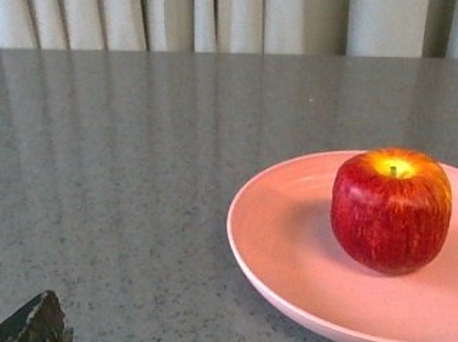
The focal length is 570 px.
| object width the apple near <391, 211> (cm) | 7 |
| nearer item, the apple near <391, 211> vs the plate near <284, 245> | apple |
